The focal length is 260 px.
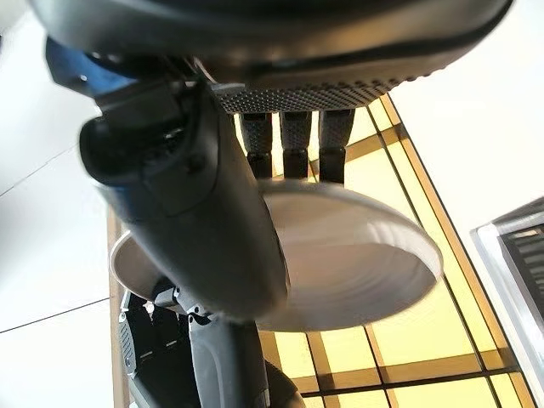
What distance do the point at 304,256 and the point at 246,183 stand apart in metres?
0.107

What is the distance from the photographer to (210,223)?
0.068m

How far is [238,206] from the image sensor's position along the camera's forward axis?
73 millimetres

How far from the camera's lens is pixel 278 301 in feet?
0.322

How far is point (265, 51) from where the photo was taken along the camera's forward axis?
5.1 centimetres

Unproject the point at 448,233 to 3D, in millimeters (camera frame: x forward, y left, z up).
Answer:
(645, -440, -52)

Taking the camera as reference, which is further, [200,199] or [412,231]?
[412,231]

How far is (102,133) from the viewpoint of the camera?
0.061 metres

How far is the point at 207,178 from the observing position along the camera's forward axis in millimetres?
62

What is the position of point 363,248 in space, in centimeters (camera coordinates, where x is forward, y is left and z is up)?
(17.1, -6.1, -2.4)

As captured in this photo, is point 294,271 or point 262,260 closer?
point 262,260

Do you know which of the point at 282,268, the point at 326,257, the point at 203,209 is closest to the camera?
the point at 203,209

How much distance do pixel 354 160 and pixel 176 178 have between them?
2.869ft

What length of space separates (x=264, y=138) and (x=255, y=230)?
62mm

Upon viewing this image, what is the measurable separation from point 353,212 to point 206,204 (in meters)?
0.073

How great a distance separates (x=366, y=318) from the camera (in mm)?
222

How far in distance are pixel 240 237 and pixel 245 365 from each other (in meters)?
0.103

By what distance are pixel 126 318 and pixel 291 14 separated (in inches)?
8.32

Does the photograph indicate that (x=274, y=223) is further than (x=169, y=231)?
Yes

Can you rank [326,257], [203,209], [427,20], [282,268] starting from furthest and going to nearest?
[326,257] > [282,268] > [203,209] > [427,20]

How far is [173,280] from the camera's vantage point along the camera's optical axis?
82 mm

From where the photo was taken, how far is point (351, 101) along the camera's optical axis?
0.082m

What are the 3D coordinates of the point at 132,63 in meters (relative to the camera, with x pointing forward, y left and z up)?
(0.052, 0.028, 0.030)
